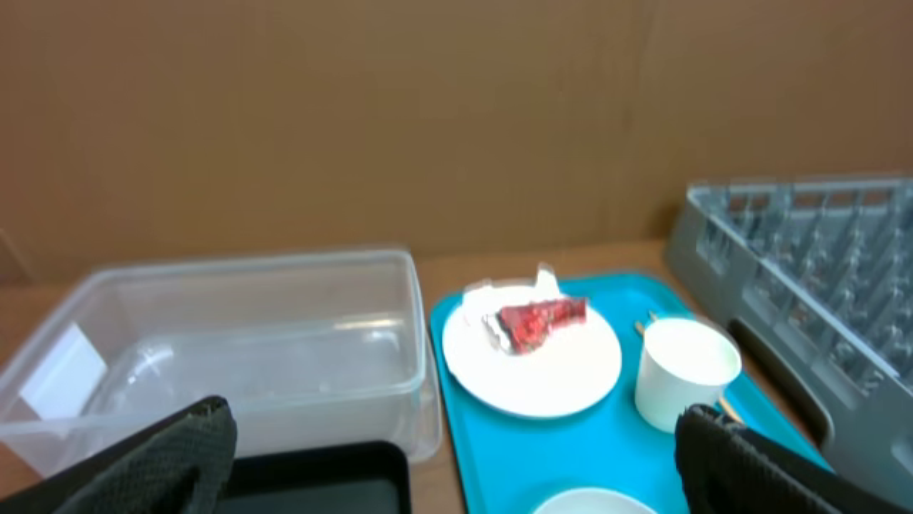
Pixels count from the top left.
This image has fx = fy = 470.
(1) What's the distance from the claw tips to the red shiny foil-like wrapper at (531, 320), in cm?
Solution: 38.0 cm
